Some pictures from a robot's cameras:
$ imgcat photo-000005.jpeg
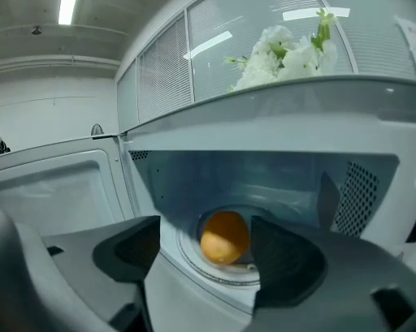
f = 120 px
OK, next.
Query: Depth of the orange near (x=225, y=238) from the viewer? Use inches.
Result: 5.8 in
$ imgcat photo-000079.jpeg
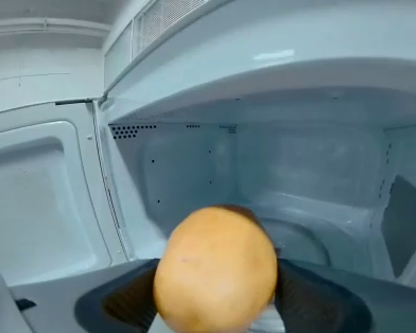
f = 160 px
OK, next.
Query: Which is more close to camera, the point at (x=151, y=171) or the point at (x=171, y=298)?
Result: the point at (x=171, y=298)
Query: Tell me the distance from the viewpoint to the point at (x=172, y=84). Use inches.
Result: 3.0 in
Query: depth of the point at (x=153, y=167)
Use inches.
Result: 8.6 in
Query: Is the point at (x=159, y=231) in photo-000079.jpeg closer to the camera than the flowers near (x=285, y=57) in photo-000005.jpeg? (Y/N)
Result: N
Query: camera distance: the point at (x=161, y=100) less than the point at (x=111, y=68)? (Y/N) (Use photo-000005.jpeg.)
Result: Y
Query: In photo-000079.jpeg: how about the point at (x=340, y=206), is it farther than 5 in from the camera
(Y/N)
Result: Y
